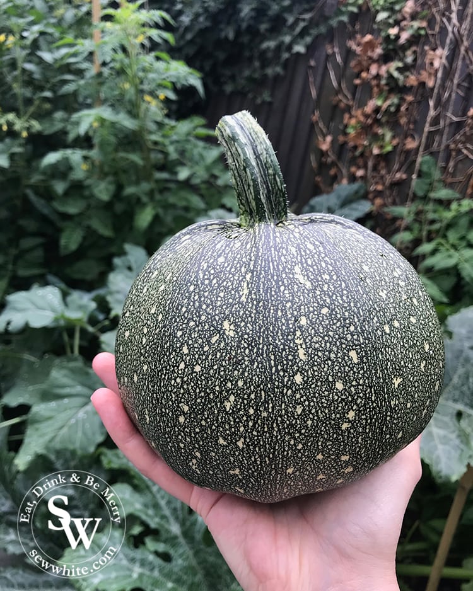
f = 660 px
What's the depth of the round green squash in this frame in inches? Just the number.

11.9

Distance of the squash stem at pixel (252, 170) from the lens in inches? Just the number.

13.3

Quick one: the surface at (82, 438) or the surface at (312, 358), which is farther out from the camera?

surface at (82, 438)

